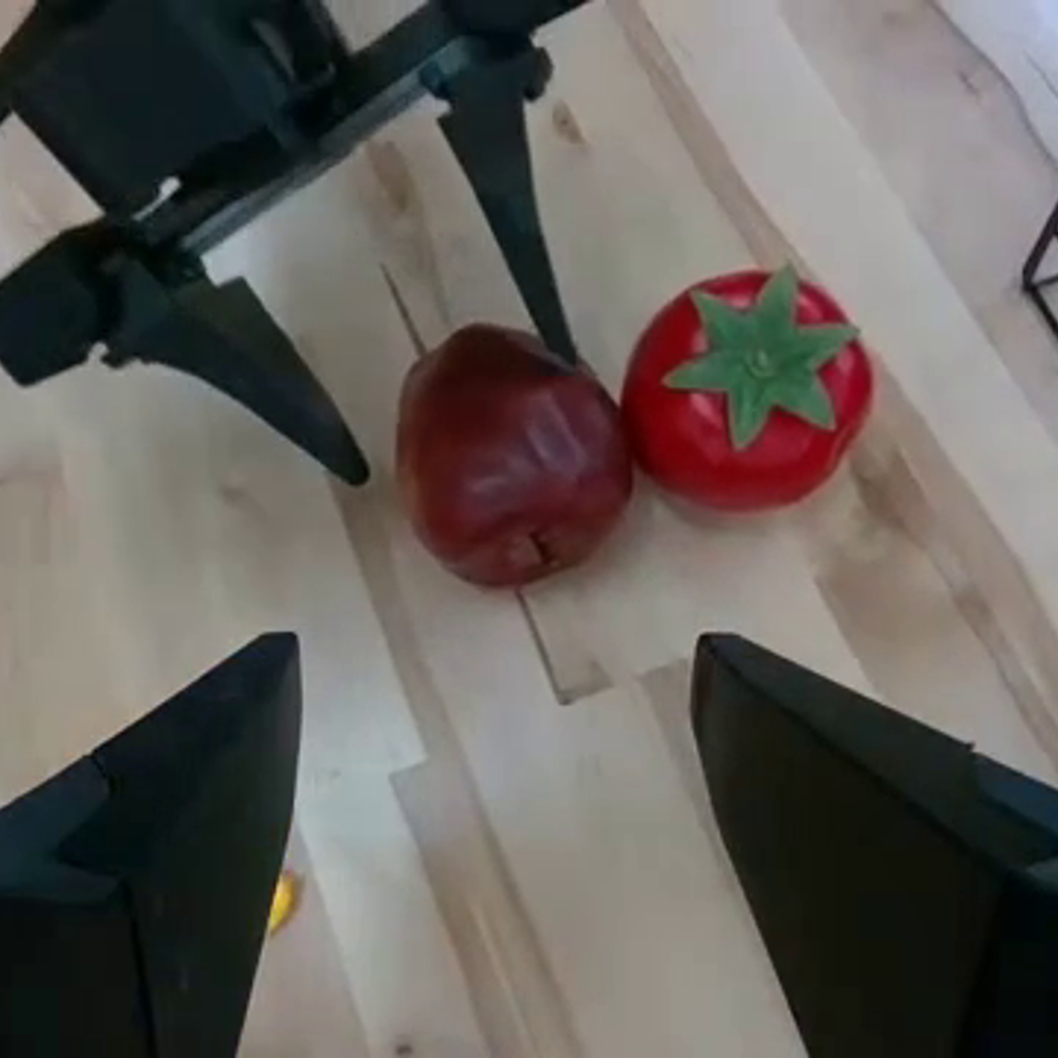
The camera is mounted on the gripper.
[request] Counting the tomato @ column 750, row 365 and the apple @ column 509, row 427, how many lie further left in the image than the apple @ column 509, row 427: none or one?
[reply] none
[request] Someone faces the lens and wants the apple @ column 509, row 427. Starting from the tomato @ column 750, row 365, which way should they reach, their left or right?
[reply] right
